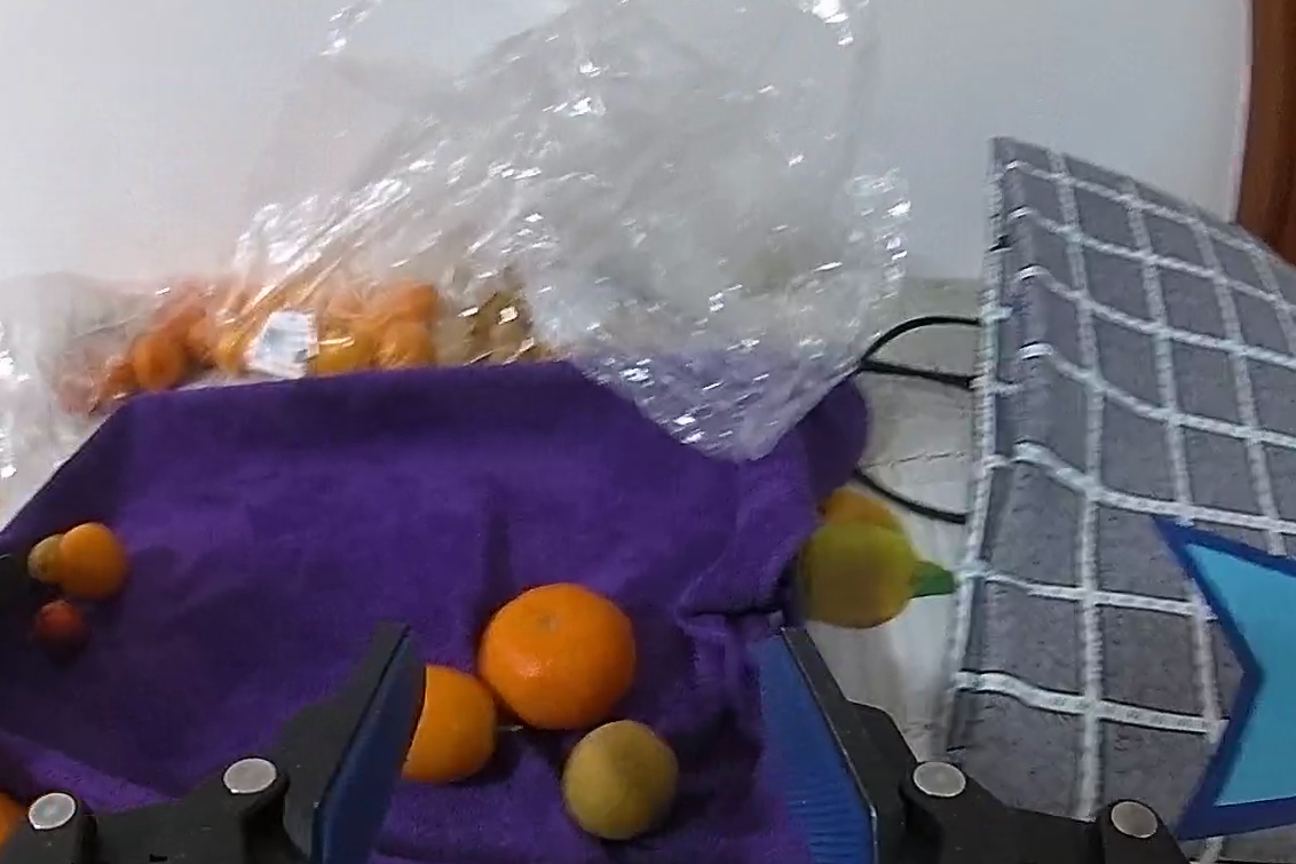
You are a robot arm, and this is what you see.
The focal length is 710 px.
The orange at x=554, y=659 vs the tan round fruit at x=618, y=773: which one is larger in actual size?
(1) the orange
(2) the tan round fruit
1
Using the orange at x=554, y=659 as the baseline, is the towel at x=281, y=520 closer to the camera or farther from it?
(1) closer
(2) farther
2
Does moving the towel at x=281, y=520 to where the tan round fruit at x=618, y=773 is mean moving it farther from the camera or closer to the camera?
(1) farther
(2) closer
2
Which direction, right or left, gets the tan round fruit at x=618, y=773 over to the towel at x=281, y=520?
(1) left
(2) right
1
